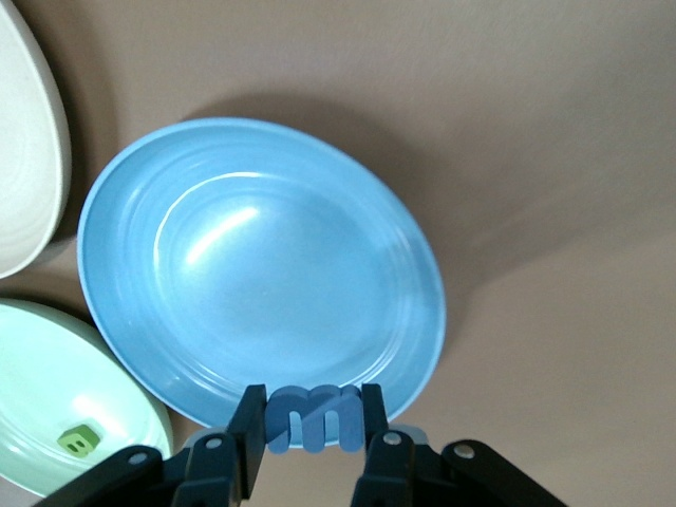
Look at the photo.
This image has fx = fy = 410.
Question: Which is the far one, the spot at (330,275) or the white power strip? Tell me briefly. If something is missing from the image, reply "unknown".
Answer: unknown

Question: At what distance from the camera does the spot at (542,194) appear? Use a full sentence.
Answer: The distance from the camera to the spot at (542,194) comes out to 189 mm.

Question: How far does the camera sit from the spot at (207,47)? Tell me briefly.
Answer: The depth at the spot at (207,47) is 186 mm.

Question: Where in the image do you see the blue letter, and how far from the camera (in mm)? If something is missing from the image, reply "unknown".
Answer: (315,416), 144 mm

